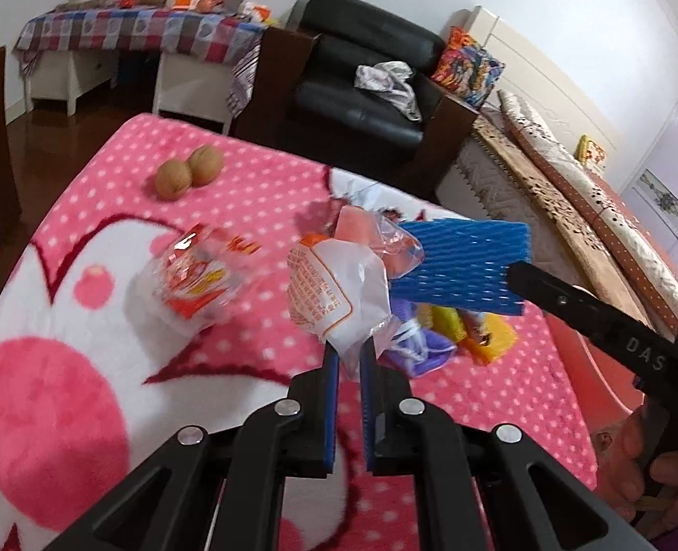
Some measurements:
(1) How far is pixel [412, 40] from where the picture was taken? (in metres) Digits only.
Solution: 1.26
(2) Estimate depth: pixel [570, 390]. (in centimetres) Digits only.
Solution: 25
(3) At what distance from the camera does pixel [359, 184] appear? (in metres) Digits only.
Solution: 0.34
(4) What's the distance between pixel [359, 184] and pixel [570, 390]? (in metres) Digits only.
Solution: 0.33
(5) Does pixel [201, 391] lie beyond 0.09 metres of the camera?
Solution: yep
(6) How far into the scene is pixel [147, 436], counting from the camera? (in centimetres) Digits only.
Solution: 12
